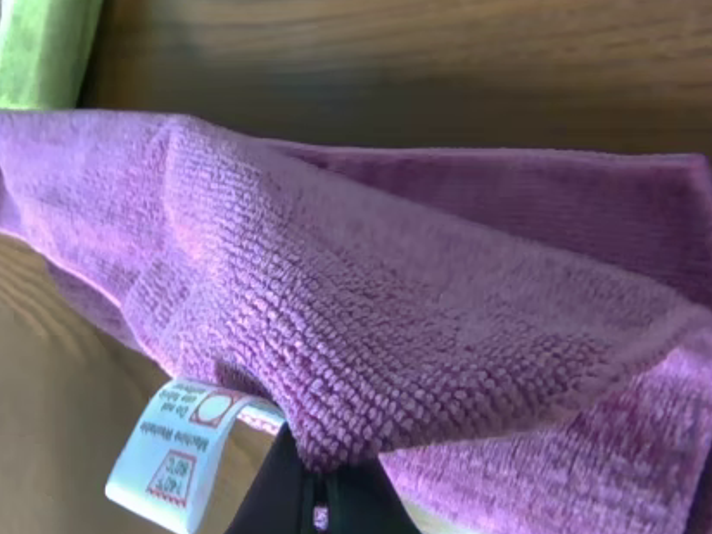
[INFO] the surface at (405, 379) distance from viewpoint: 9.1 centimeters
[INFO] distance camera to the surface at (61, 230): 21.3 centimeters
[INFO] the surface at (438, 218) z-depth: 16.5 centimeters
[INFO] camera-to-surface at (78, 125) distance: 21.3 centimeters
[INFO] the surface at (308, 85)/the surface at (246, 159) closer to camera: The surface at (246, 159)
